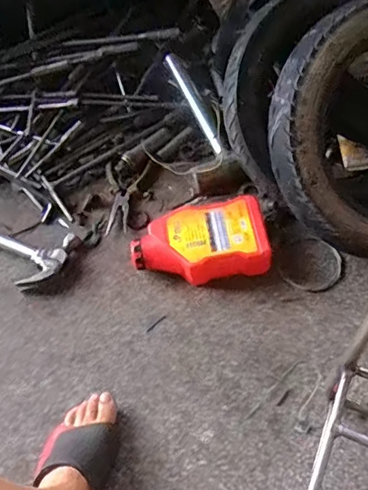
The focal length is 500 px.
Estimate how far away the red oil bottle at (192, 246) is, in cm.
80.4
